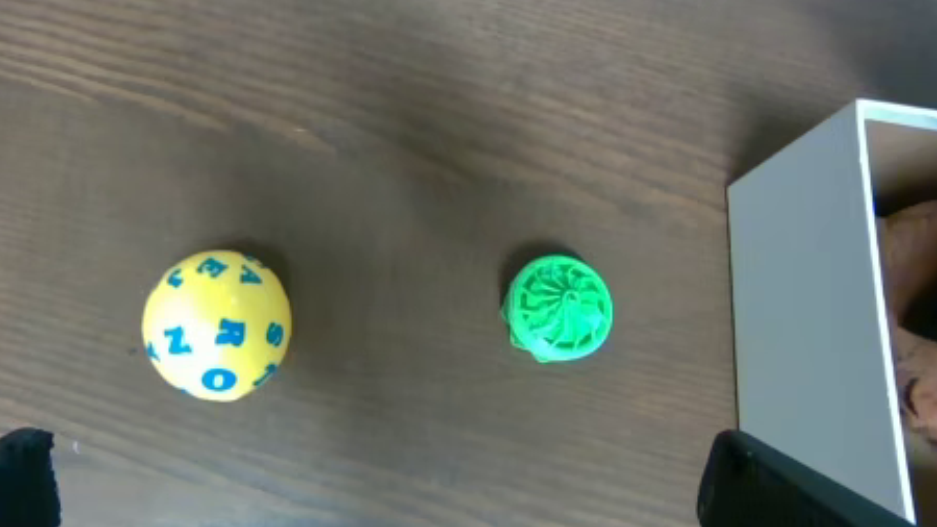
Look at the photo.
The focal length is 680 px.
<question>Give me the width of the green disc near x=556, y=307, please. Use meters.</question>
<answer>0.05 m</answer>
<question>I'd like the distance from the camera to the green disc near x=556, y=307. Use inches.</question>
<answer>13 in</answer>
